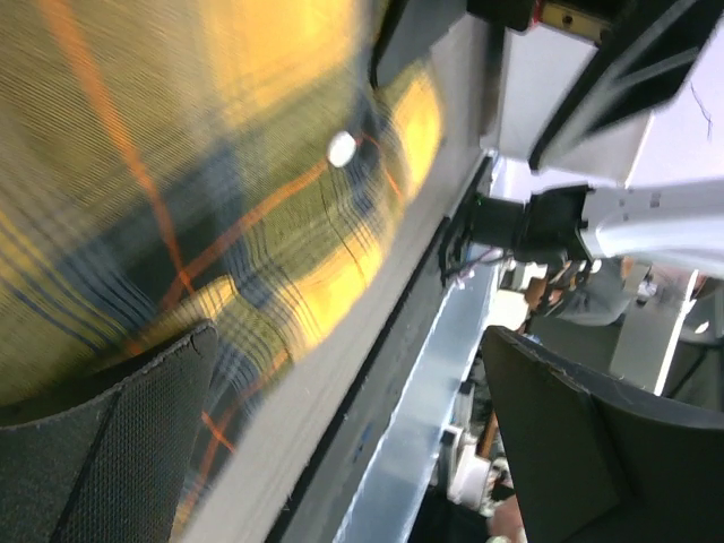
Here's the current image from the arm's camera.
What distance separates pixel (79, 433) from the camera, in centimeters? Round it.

about 7 centimeters

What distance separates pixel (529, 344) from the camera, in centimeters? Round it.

about 12 centimeters

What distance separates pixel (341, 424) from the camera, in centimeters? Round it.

about 35 centimeters

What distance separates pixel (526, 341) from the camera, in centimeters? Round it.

about 12 centimeters

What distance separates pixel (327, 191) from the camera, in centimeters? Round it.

about 18 centimeters

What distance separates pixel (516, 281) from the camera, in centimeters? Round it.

about 178 centimeters

